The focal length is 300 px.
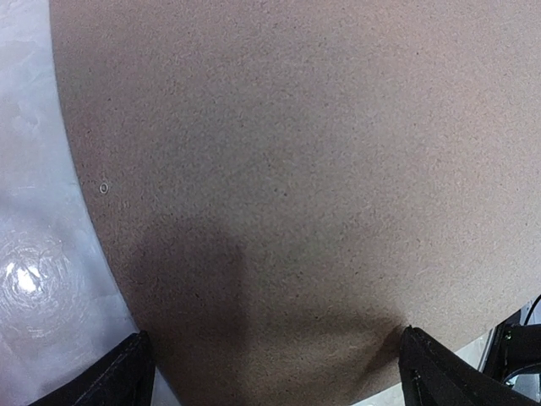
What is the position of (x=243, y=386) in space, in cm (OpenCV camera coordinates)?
(-1.1, 6.9, 9.8)

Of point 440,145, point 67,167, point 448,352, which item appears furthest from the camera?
point 440,145

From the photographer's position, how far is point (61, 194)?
0.09 m

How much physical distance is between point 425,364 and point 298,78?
11.7cm

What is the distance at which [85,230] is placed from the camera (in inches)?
3.78

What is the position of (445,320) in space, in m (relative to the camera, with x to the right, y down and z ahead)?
(0.077, 0.051, 0.109)

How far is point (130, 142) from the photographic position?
104 mm

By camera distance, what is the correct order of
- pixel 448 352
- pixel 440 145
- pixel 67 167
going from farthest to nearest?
pixel 440 145 > pixel 67 167 > pixel 448 352

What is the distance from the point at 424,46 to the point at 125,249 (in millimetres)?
172

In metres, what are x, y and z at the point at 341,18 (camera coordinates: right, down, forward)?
(0.035, -0.092, 0.127)

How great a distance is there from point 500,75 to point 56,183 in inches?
9.45

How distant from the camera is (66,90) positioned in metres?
0.10

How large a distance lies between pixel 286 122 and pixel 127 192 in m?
0.07

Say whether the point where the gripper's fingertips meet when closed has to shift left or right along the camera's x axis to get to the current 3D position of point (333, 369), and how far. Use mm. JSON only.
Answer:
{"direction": "right", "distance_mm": 23}

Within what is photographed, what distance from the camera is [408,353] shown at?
0.09 metres

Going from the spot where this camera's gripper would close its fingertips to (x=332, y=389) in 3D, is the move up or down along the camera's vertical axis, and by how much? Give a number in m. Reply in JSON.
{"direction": "down", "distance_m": 0.024}

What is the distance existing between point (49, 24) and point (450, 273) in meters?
0.22

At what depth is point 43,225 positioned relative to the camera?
0.09 metres

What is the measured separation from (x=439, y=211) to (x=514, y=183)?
0.06 meters

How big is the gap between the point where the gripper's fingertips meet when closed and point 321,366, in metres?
0.02

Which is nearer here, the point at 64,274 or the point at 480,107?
the point at 64,274

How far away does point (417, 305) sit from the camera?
0.357ft

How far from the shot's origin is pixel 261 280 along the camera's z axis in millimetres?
105

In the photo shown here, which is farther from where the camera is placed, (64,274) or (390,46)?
(390,46)

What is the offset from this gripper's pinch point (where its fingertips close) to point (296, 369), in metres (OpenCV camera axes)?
(0.008, 0.012, 0.008)

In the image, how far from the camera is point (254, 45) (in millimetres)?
118

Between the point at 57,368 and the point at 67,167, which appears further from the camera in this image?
the point at 67,167
